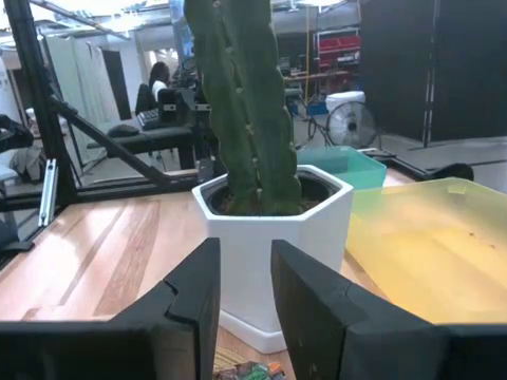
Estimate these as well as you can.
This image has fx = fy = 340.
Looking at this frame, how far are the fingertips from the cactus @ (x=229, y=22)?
It measures 0.203 m.

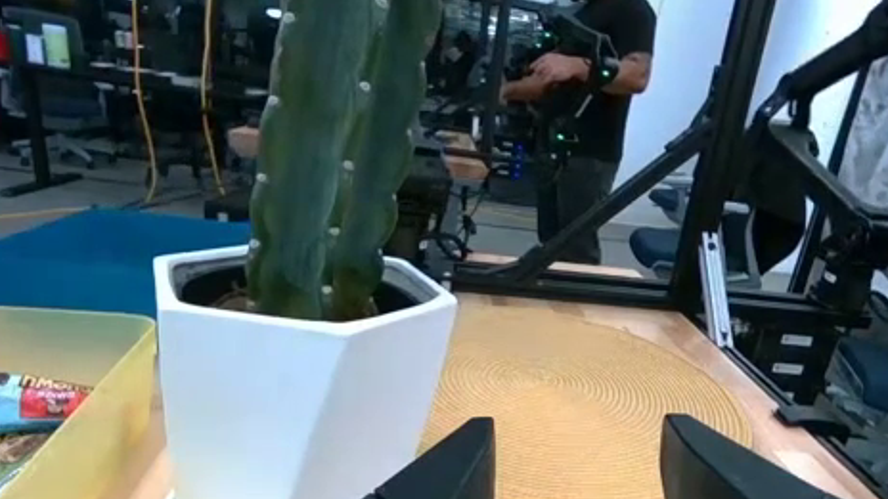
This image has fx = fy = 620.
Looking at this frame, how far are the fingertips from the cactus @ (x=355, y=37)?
It measures 0.205 m.

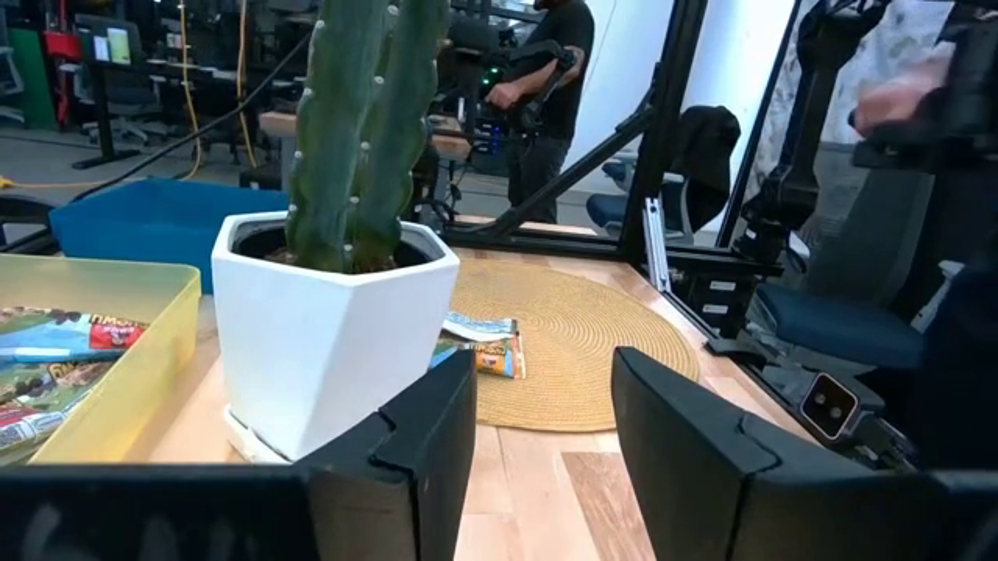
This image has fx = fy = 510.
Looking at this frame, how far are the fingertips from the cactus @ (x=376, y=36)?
It measures 0.206 m.

